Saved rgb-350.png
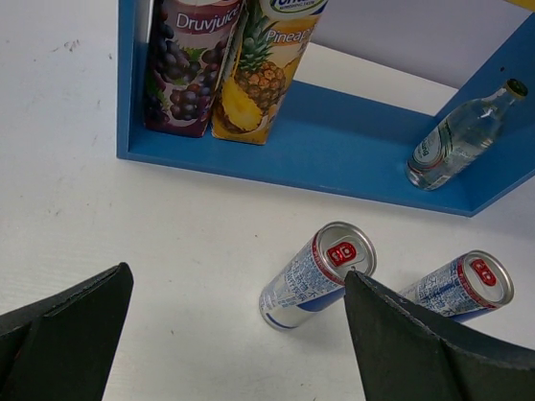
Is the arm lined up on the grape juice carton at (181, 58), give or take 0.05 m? nope
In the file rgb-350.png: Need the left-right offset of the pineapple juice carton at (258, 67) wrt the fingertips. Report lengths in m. 0.009 m right
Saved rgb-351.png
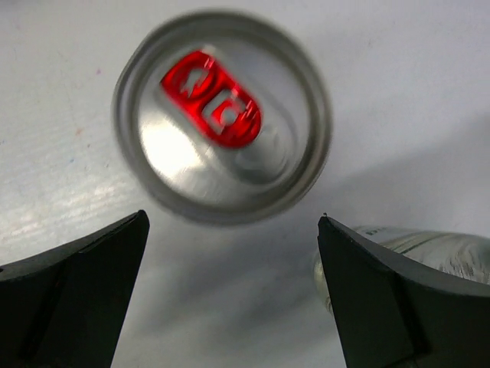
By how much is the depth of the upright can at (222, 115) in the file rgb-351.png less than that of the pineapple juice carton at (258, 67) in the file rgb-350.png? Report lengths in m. 0.178 m
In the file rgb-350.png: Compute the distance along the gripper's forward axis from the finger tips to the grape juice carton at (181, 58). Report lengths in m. 0.266 m
